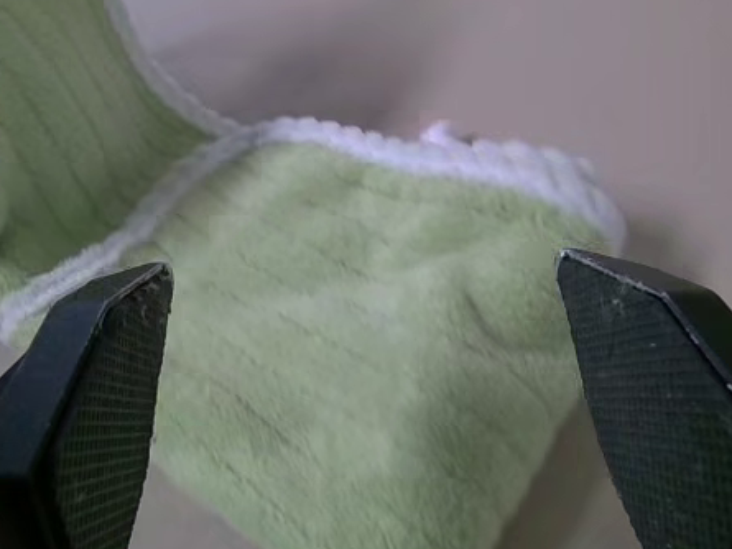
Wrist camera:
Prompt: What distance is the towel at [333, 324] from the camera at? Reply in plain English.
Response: Depth: 17.0 cm.

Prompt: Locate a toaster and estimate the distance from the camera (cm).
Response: This photo doesn't show any toaster.

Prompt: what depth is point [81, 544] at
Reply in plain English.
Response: 6.5 cm or so.

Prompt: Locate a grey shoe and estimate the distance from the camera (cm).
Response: I can't answer that: there isn't a grey shoe in the photo.

